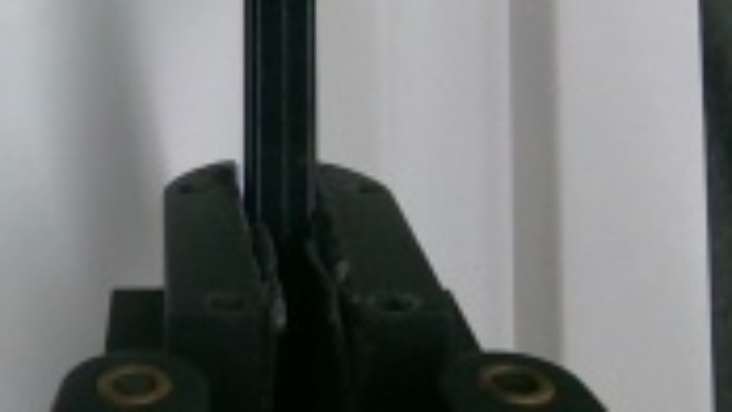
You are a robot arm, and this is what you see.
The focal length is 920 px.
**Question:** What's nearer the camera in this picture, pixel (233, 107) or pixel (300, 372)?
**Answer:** pixel (300, 372)

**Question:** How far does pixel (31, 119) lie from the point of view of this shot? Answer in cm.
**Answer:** 16.3

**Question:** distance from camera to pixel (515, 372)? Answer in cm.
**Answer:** 7.7

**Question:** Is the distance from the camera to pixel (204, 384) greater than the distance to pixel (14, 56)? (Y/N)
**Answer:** N

